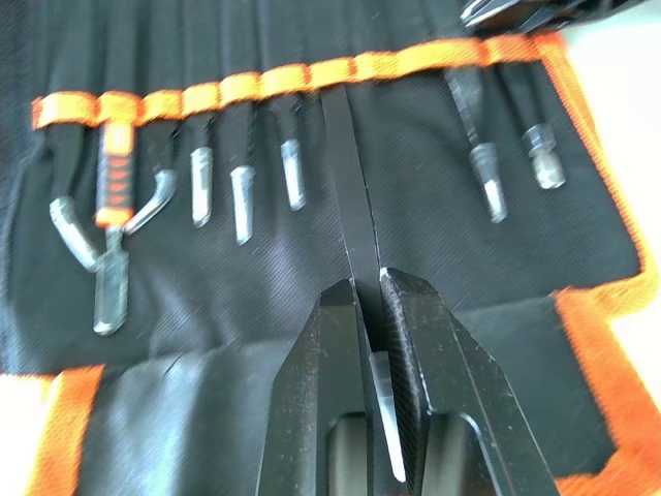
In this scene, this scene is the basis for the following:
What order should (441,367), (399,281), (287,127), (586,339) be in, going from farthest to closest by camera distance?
(287,127), (586,339), (399,281), (441,367)

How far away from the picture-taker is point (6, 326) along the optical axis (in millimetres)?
120

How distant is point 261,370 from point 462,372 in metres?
0.068

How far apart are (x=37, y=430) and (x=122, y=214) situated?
0.066m

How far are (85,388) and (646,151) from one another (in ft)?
0.643

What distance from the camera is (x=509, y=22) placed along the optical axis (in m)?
0.147

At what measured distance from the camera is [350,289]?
0.286ft

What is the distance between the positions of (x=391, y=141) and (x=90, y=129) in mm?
106

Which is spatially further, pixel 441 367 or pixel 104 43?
pixel 104 43

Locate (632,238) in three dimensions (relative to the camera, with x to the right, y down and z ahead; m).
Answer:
(0.092, -0.002, 0.123)

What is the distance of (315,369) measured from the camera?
6.4 cm

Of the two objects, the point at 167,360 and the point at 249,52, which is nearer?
the point at 167,360

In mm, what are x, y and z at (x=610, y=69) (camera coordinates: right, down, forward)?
(105, -66, 151)

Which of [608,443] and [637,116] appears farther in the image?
[637,116]

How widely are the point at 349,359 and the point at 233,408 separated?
0.199ft

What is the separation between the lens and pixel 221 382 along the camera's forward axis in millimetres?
113

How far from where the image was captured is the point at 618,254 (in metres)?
0.121

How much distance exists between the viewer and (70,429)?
0.110m

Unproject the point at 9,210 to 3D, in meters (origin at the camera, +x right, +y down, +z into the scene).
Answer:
(-0.105, -0.011, 0.131)

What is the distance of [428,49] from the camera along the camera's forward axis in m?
0.149

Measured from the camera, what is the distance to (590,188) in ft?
0.424

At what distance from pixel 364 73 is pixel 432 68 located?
0.083 feet

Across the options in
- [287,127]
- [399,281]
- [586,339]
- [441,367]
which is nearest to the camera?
[441,367]
